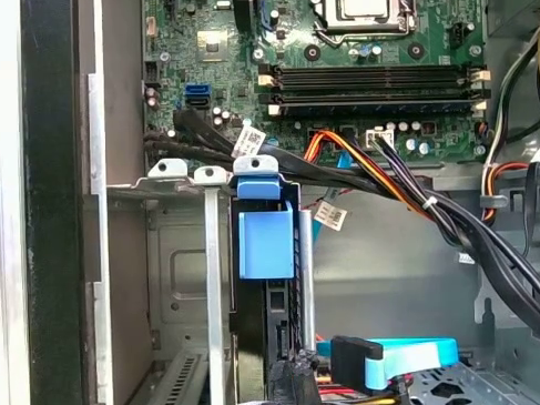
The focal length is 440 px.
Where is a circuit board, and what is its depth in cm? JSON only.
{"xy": [182, 33], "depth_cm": 30.6}
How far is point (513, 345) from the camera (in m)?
0.297
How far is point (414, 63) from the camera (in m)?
0.314
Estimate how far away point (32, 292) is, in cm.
15.1
